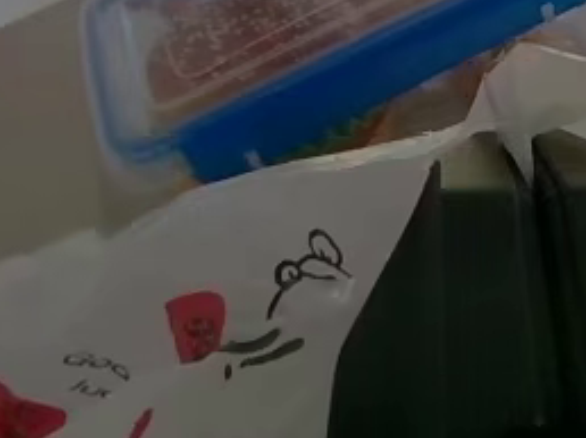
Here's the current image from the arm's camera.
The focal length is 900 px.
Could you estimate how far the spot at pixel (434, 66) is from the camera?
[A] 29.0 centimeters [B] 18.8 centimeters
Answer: [A] 29.0 centimeters
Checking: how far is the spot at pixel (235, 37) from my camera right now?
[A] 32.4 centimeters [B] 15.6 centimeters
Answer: [A] 32.4 centimeters
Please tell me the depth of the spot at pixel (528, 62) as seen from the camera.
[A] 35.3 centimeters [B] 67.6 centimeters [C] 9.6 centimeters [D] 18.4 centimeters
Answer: [C] 9.6 centimeters
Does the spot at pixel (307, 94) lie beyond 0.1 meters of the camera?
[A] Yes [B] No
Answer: [A] Yes
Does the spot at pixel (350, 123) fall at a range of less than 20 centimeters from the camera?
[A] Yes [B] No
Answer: [B] No
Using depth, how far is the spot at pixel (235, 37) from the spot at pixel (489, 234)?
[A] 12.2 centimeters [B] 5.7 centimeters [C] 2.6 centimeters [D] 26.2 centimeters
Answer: [D] 26.2 centimeters
